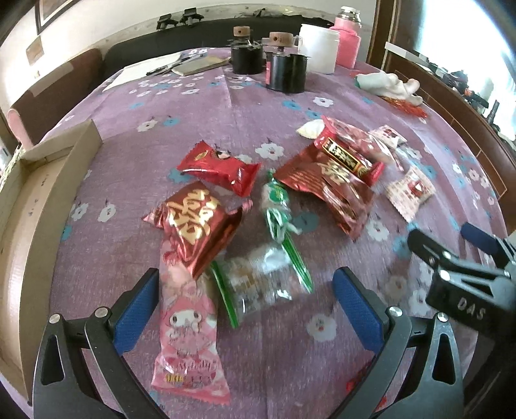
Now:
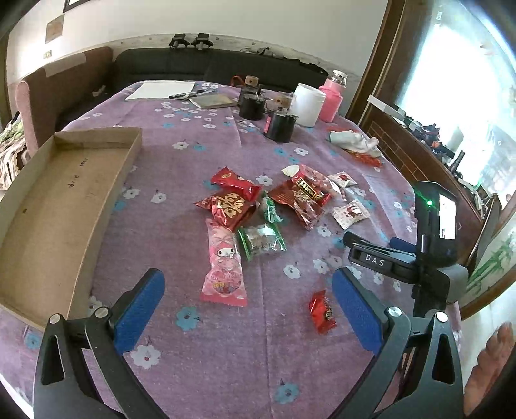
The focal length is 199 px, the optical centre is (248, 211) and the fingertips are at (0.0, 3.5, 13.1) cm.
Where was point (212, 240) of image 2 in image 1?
[163, 292]
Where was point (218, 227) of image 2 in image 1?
[176, 263]
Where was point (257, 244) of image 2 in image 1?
[248, 294]
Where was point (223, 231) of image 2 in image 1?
[182, 271]
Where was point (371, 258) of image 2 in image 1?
[466, 306]
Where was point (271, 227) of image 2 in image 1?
[282, 247]
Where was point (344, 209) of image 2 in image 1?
[404, 185]
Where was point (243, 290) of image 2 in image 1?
[221, 384]
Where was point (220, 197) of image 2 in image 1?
[174, 203]
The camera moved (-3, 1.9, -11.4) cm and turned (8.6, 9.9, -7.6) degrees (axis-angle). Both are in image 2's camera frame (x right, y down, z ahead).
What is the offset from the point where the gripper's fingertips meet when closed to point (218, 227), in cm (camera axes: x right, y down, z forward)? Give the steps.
In image 1: (176, 263)
Lens distortion: small
With the camera's turn undone = (176, 263) rotated by (-8.6, -9.9, 7.6) degrees = (119, 289)
Parallax in x = 119 − 218 = -99 px
Pixels from centre = 119 − 248 = -129 px
Depth = (focal length × move right − pixels from centre × move ahead) ÷ parallax = (199 × (-3) − (-129) × (-11.4)) ÷ (-99) = (-597 − 1470.6) ÷ (-99) = -2067.6 ÷ (-99) = 20.9 cm
Right of the camera = (x − centre x) × depth ÷ focal length = (218 − 248) × 20.9 ÷ 199 = -3.2 cm
Down from the camera = (y − centre y) × depth ÷ focal length = (227 − 211) × 20.9 ÷ 199 = 1.7 cm
From the fingertips = (right, down, depth) − fingertips = (-3.2, 1.7, 20.9) − (0.0, 3.5, 13.1) = (-3.2, -1.8, 7.8) cm
Would the fingertips close on that exact spot? no
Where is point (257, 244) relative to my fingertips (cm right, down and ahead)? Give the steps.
In image 1: (248, 294)
Lens distortion: small
With the camera's turn undone = (248, 294) rotated by (-8.6, -9.9, 7.6) degrees = (198, 331)
Parallax in y = 331 − 244 = 87 px
Pixels from centre = 331 − 211 = 120 px
Depth = (focal length × move down − pixels from centre × move ahead) ÷ parallax = (199 × 1.9 − 120 × (-11.4)) ÷ 87 = (378.1 − (-1368)) ÷ 87 = 1746.1 ÷ 87 = 20.1 cm
Right of the camera = (x − centre x) × depth ÷ focal length = (257 − 248) × 20.1 ÷ 199 = 0.9 cm
Down from the camera = (y − centre y) × depth ÷ focal length = (244 − 211) × 20.1 ÷ 199 = 3.3 cm
From the fingertips = (right, down, depth) − fingertips = (0.9, 3.3, 20.1) − (0.0, 3.5, 13.1) = (0.9, -0.2, 7.0) cm
Would the fingertips close on that exact spot? no
